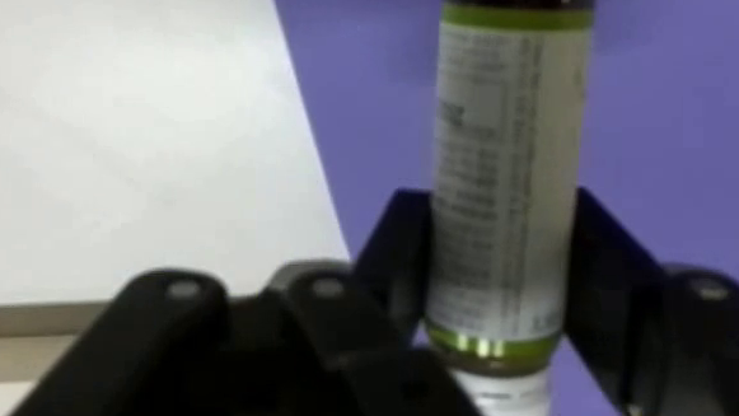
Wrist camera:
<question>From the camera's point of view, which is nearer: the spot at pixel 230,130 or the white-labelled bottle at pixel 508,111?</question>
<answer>white-labelled bottle at pixel 508,111</answer>
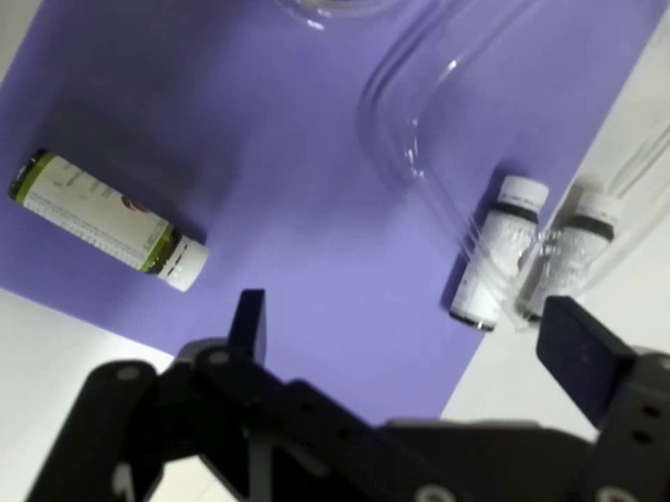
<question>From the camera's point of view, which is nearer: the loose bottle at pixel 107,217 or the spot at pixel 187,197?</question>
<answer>loose bottle at pixel 107,217</answer>
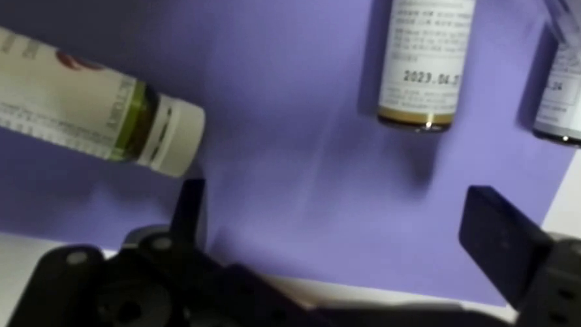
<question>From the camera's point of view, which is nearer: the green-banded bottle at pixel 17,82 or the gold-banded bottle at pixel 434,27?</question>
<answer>green-banded bottle</answer>
